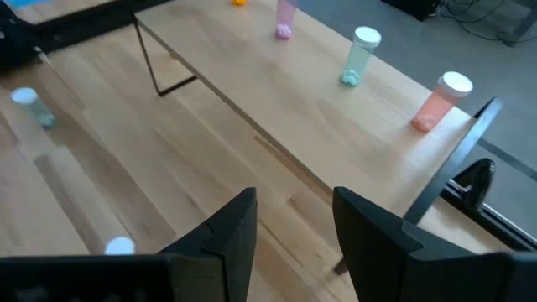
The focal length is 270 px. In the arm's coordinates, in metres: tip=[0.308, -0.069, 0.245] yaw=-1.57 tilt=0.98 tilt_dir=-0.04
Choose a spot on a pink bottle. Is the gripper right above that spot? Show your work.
Pink bottle: at (456, 86)
Where the gripper would land: (270, 293)
Error right in the image ≈ 0.155 m
Error up in the image ≈ 0.139 m
Image right, in the arm's axes = (cos(yaw), sin(yaw)) = (cos(-1.57), sin(-1.57)) = (0.001, -1.000)
Image up, in the arm's axes = (-sin(yaw), cos(yaw)) = (1.000, 0.001)
Move = error right × image right + error up × image up = 0.155 × (0.001, -1.000) + 0.139 × (1.000, 0.001) = (0.139, -0.155) m
Target = tip + move = (0.308, -0.069) + (0.139, -0.155) = (0.447, -0.224) m
Length of the move = √(0.139² + (-0.155)²) = 0.208 m
Lined up (within 0.02 m)? 0.208 ≥ 0.02, so no
